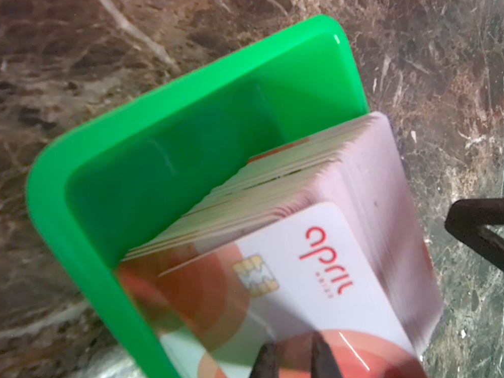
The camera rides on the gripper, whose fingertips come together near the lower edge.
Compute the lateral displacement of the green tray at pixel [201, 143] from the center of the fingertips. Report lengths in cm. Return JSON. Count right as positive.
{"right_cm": -3.1}
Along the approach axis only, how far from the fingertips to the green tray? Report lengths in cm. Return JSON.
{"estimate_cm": 4.8}
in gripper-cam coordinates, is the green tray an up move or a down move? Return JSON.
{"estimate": "up"}
